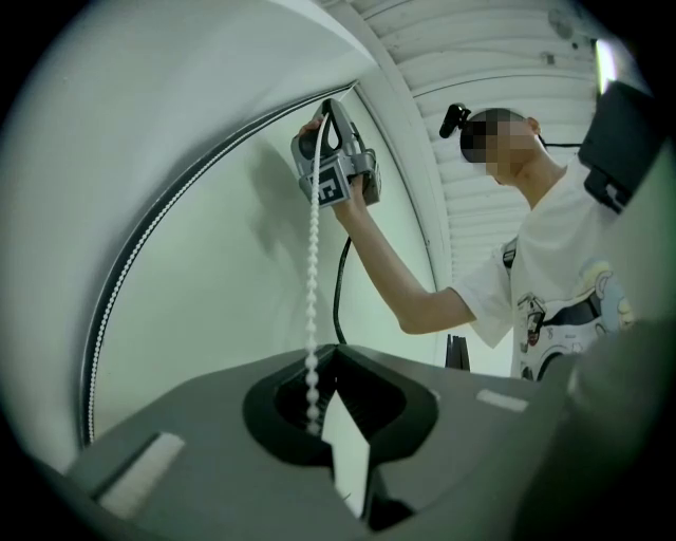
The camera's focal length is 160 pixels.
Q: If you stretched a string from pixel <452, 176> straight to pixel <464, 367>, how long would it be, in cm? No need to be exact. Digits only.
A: 260
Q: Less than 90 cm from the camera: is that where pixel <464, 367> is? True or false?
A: False
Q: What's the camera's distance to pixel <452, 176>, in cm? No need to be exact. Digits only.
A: 120
